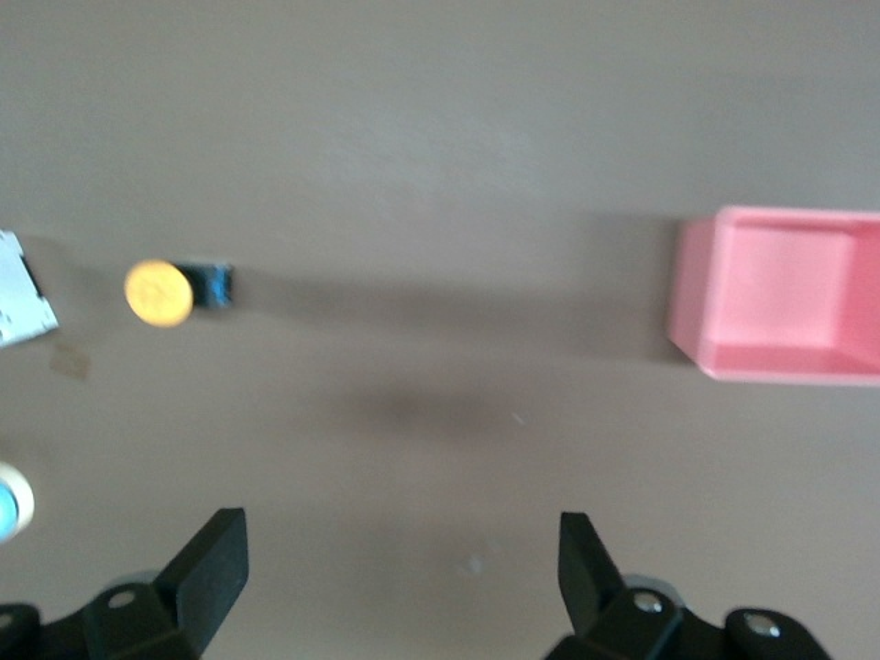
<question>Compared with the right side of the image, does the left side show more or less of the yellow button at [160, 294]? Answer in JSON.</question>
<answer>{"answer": "more"}</answer>
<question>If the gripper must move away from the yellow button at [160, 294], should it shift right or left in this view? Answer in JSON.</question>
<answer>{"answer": "right"}</answer>
